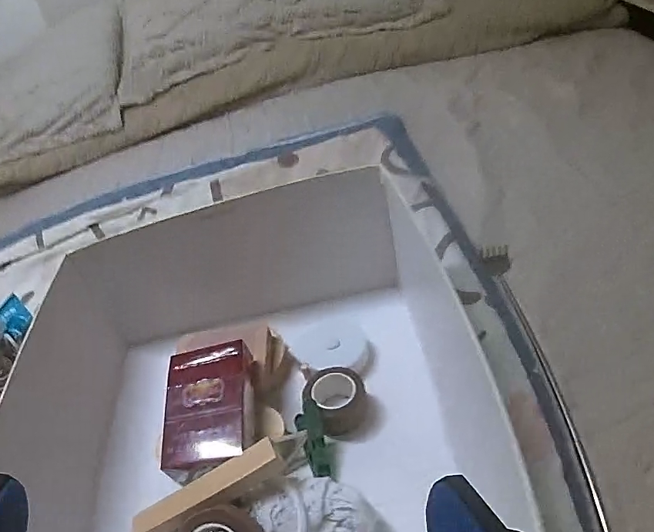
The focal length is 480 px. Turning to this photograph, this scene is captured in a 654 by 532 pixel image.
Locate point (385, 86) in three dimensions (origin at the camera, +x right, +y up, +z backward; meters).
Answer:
(0.111, 0.311, -0.784)

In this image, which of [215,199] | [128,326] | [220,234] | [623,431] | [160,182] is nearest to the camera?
[623,431]

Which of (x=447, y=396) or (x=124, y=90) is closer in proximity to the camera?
(x=447, y=396)

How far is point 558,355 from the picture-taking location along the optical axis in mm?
328

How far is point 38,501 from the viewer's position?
222 millimetres

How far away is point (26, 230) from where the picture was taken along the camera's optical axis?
2.031ft

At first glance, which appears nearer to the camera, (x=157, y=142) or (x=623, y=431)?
(x=623, y=431)

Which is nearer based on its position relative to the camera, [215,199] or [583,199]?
[583,199]

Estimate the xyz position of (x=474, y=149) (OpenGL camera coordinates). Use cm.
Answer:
(18.9, 14.9, -57.2)

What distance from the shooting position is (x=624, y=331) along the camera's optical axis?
1.082 feet

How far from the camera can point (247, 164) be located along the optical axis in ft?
1.861

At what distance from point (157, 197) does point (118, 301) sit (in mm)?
225

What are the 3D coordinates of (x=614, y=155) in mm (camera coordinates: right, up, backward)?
(372, 152, -518)

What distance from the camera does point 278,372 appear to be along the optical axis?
339mm

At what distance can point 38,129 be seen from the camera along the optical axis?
81.6 centimetres

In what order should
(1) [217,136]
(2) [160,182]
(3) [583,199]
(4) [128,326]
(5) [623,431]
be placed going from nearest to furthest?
(5) [623,431]
(4) [128,326]
(3) [583,199]
(2) [160,182]
(1) [217,136]

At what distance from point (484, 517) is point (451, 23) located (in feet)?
3.133

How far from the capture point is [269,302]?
1.293 ft

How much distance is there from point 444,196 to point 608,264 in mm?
187

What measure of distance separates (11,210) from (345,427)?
31.27 inches

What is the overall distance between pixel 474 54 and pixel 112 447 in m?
0.902

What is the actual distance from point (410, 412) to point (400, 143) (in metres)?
0.389

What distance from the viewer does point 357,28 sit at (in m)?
0.842
